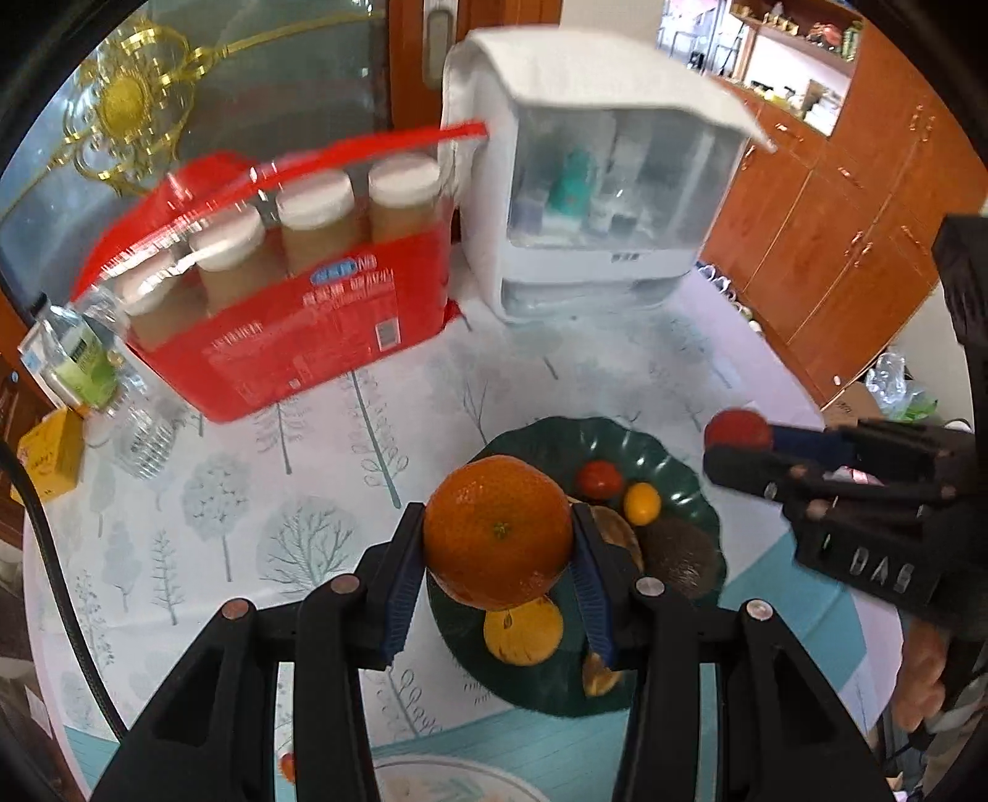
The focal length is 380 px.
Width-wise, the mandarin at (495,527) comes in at 4.2cm.
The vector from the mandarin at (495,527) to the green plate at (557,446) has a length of 22.4cm.
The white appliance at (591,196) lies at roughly 29.1cm from the camera.
